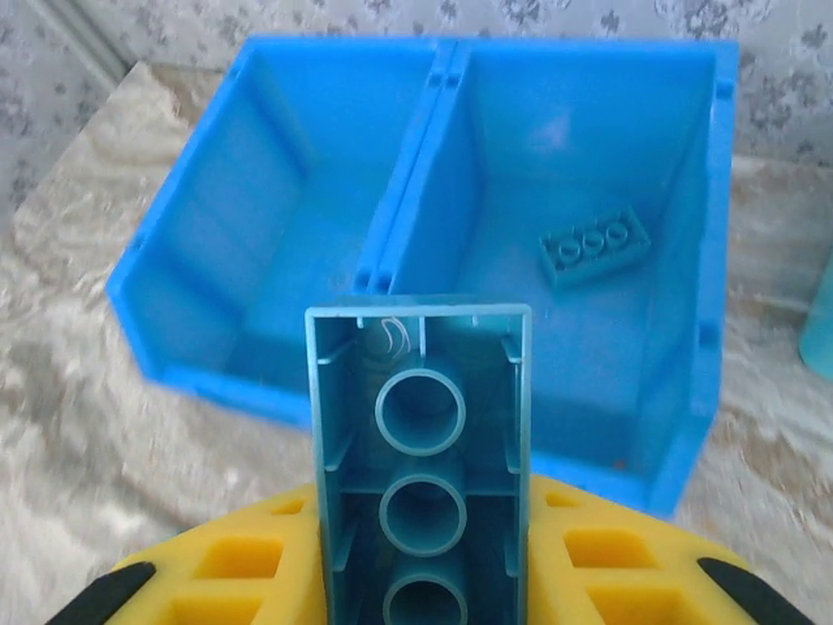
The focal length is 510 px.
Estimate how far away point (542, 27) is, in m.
0.36
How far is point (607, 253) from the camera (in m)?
0.33
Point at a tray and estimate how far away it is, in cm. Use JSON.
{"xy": [260, 223], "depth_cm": 38.6}
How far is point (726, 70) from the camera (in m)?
0.26
